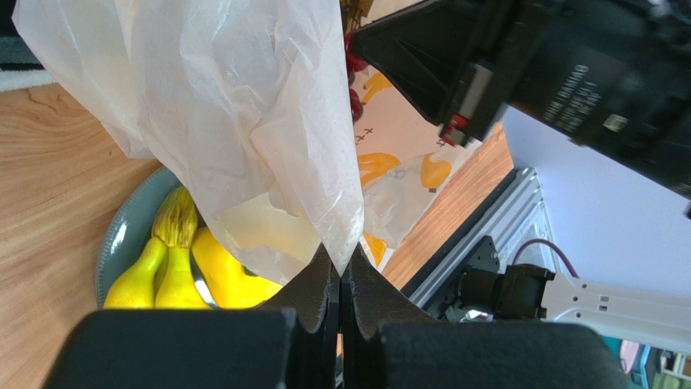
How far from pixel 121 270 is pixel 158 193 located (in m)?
0.066

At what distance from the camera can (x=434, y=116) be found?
20.8 cm

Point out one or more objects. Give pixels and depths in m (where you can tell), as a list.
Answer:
- bananas (172, 273): 0.267 m
- plate (115, 238): 0.286 m
- plastic bag (228, 95)

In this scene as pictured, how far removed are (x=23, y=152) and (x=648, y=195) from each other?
826 millimetres

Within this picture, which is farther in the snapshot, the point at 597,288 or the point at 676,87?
the point at 597,288

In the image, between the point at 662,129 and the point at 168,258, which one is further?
the point at 168,258

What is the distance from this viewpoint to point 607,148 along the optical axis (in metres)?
0.157

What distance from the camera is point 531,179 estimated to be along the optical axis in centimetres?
74.3

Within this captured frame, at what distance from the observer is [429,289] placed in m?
0.544

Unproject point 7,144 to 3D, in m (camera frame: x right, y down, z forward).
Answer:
(-0.236, -0.035, 0.258)

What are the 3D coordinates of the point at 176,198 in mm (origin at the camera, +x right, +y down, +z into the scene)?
(-134, 3, 296)

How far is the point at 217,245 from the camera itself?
263 millimetres

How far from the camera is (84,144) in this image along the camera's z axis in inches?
11.25

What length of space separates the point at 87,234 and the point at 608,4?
13.76 inches

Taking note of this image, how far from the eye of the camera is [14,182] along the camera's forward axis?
26.0 centimetres

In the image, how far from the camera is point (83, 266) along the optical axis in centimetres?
28.6

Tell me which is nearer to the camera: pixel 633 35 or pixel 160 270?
pixel 633 35

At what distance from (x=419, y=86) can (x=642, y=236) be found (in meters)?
0.688
